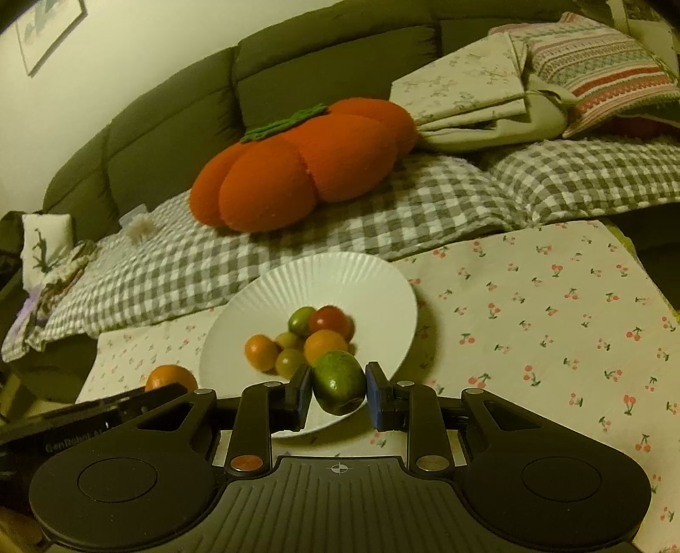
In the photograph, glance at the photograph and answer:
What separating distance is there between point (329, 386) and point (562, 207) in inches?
13.63

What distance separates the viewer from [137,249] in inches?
22.11

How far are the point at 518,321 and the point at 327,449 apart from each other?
0.629ft

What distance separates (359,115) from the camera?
358mm

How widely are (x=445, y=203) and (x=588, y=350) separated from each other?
0.232 meters

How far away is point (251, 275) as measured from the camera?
0.390 meters

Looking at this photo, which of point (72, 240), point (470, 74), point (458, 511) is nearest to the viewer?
point (458, 511)

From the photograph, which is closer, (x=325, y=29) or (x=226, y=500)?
(x=226, y=500)

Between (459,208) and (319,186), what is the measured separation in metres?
0.164

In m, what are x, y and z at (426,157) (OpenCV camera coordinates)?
(0.139, -0.222, 0.469)

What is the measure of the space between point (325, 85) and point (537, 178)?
1.958 ft

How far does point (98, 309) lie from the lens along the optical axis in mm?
462

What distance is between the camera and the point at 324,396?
121mm

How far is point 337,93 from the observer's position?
689mm

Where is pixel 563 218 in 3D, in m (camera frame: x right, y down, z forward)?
(0.257, -0.088, 0.294)

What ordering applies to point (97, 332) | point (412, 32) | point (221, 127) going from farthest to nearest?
point (221, 127)
point (412, 32)
point (97, 332)

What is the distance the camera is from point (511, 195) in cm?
38.0

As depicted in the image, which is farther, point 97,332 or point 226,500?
point 97,332

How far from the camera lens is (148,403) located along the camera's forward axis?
14.7 cm

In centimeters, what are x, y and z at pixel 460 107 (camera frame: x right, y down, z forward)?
(18.9, -29.7, 41.6)

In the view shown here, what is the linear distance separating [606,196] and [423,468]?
0.435 m

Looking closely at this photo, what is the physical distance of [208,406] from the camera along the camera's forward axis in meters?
0.079

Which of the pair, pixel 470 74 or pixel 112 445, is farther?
pixel 470 74
